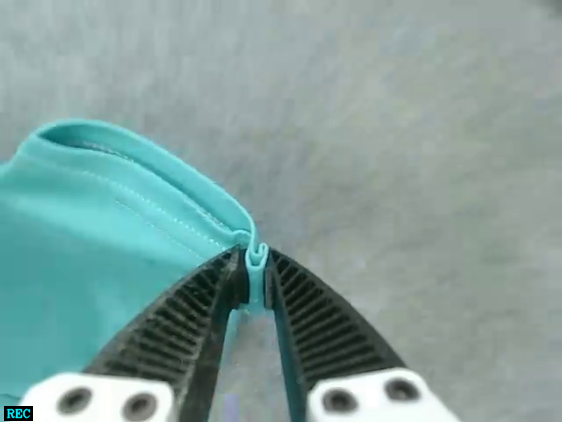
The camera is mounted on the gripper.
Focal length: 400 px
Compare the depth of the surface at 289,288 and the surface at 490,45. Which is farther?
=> the surface at 490,45
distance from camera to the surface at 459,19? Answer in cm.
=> approx. 29.0 centimeters
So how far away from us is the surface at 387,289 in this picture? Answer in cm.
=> approx. 29.2 centimeters
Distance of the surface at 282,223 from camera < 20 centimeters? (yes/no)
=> no
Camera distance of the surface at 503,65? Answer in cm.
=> approx. 29.9 centimeters
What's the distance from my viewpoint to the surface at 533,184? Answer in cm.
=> approx. 30.9 centimeters
